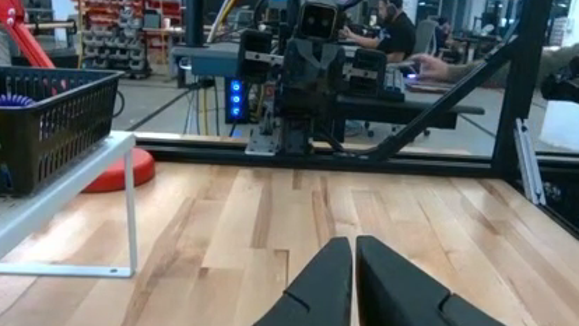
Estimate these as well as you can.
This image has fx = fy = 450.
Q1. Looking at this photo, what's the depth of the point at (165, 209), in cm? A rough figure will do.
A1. About 59 cm from the camera.

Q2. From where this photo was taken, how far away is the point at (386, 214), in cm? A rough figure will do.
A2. Somewhere near 60 cm.

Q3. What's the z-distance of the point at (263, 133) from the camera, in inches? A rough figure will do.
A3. It's 32 in away.

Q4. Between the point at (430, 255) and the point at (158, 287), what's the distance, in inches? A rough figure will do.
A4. Roughly 11 in in a straight line.

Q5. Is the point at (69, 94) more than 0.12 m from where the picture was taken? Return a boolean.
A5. True

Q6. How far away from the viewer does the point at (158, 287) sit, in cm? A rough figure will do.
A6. Looks like 42 cm.

